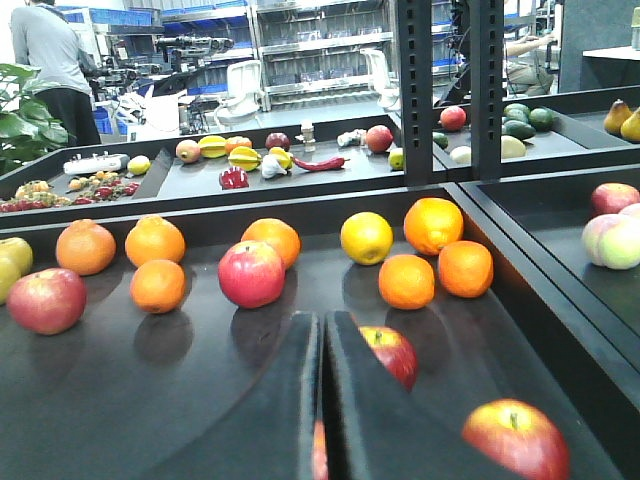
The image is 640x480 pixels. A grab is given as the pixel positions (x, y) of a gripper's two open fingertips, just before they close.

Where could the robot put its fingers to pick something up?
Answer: [[373, 286], [440, 282]]

